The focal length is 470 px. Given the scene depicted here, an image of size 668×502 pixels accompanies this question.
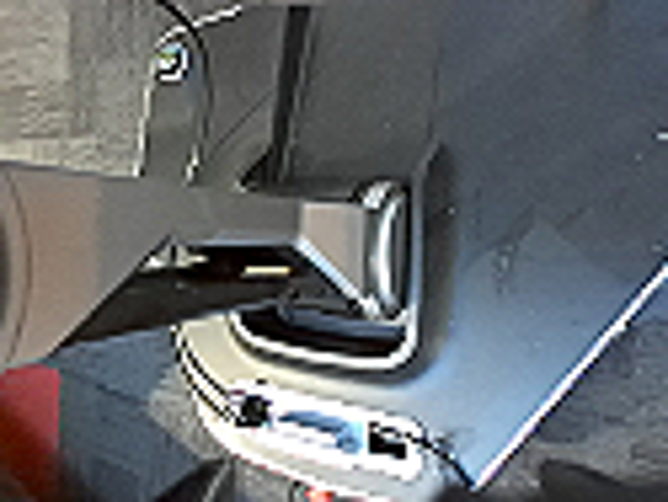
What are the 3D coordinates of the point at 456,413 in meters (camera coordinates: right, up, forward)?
(0.111, -0.148, 0.430)

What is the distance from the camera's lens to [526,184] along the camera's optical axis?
0.424 m

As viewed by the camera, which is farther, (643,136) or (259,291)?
(643,136)

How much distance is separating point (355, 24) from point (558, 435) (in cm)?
62.2

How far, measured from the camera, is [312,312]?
0.537 meters

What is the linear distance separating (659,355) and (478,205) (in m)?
0.385

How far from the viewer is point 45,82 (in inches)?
46.90

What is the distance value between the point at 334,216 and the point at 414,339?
154 millimetres

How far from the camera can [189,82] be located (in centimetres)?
62.4

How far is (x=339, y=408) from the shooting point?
47.8 cm

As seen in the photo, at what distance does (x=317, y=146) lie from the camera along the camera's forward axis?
0.554 m

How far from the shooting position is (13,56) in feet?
4.110

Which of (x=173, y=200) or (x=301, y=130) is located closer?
(x=173, y=200)

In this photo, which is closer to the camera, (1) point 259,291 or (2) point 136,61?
(1) point 259,291

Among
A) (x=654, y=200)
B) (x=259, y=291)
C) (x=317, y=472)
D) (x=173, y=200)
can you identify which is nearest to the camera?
(x=173, y=200)

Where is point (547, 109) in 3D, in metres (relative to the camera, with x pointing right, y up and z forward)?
(0.188, 0.125, 0.422)

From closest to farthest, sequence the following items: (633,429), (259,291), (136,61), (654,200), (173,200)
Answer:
(173,200), (259,291), (654,200), (633,429), (136,61)

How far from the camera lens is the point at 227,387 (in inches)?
21.43

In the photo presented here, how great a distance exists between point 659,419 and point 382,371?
0.420 m

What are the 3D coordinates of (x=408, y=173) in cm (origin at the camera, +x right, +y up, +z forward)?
(7.8, 8.2, 49.8)

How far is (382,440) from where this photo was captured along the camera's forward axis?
0.457 meters

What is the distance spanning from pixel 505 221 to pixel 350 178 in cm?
17.0

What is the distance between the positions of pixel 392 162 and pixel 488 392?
0.816 feet
